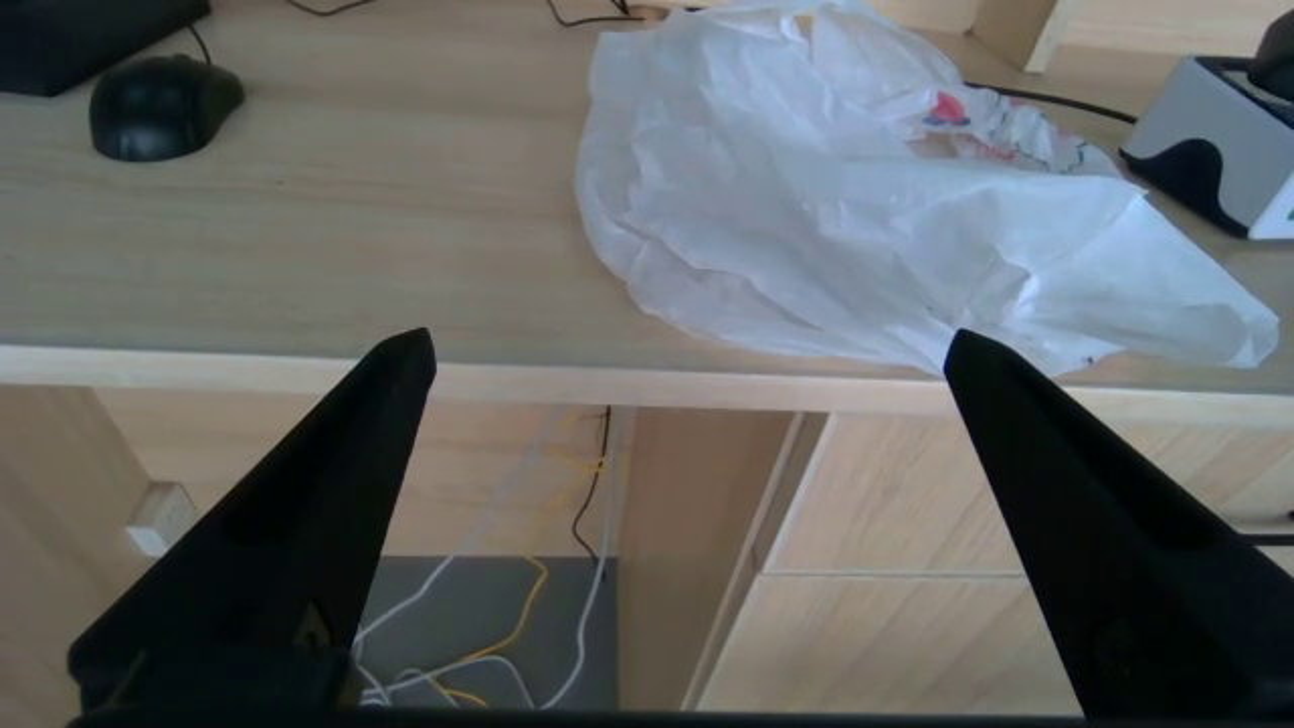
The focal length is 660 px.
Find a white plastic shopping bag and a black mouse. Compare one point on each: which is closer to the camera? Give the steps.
White plastic shopping bag: pixel (850, 183), depth ≈ 21.4 cm
Black mouse: pixel (164, 102), depth ≈ 34.5 cm
Comparison: 21.4 < 34.5
Answer: white plastic shopping bag
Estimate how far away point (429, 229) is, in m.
0.329
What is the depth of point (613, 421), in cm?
100.6
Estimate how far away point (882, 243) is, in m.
0.219
